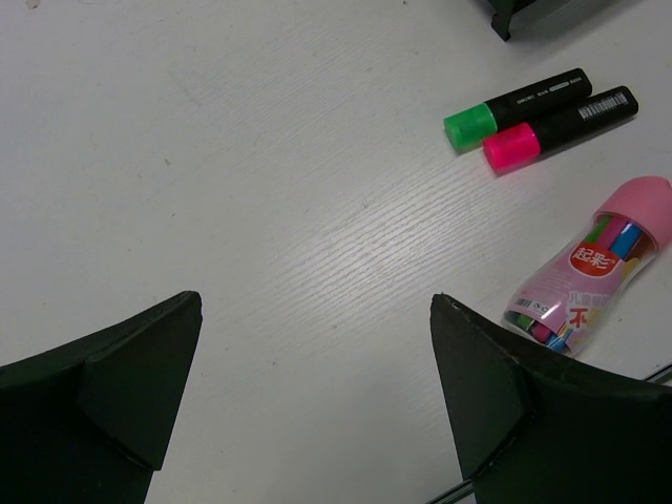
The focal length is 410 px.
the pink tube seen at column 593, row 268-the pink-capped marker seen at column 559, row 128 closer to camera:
the pink tube
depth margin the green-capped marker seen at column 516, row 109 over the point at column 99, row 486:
21.3 centimetres
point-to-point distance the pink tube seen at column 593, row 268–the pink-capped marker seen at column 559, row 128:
10.9 centimetres
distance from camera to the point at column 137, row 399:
10.3 centimetres
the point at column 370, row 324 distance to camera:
30.8 centimetres
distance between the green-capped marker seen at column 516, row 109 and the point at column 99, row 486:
32.4 centimetres
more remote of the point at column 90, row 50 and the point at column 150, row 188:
the point at column 90, row 50
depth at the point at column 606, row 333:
26.9 centimetres
